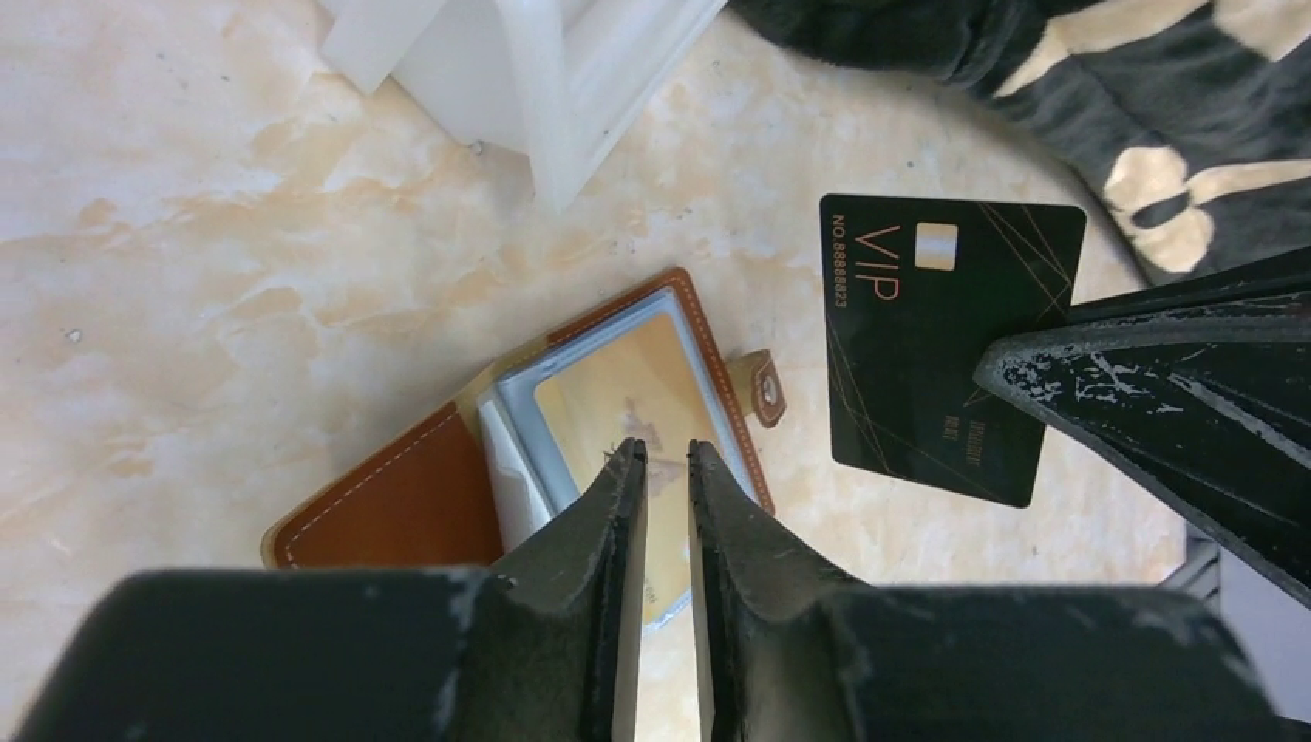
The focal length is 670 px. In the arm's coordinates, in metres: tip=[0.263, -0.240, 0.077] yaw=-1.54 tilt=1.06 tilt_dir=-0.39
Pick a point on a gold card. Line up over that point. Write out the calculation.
Gold card: at (625, 394)
Where the gripper would land: (559, 445)
Offset right in the picture ≈ 0.021 m
Offset up in the picture ≈ 0.014 m
Picture right, in the arm's axes = (cos(yaw), sin(yaw)) = (cos(-1.54), sin(-1.54)) = (0.031, -1.000)
Picture up, in the arm's axes = (-sin(yaw), cos(yaw)) = (1.000, 0.031)
Move = offset right × picture right + offset up × picture up = 0.021 × (0.031, -1.000) + 0.014 × (1.000, 0.031) = (0.015, -0.021) m
Goal = tip + move = (0.263, -0.240) + (0.015, -0.021) = (0.278, -0.261) m
Length of the move = √(0.015² + (-0.021)²) = 0.026 m
Lined up before moving (within 0.02 m)? 0.026 ≥ 0.02, so no
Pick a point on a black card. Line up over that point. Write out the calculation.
Black card: at (948, 271)
Where the gripper would land: (559, 445)
Offset right in the picture ≈ 0.047 m
Offset up in the picture ≈ 0.041 m
Picture right, in the arm's axes = (cos(yaw), sin(yaw)) = (cos(-1.54), sin(-1.54)) = (0.031, -1.000)
Picture up, in the arm's axes = (-sin(yaw), cos(yaw)) = (1.000, 0.031)
Move = offset right × picture right + offset up × picture up = 0.047 × (0.031, -1.000) + 0.041 × (1.000, 0.031) = (0.042, -0.046) m
Goal = tip + move = (0.263, -0.240) + (0.042, -0.046) = (0.305, -0.286) m
Length of the move = √(0.042² + (-0.046)²) = 0.062 m
Lined up before moving (within 0.02 m)? 0.062 ≥ 0.02, so no
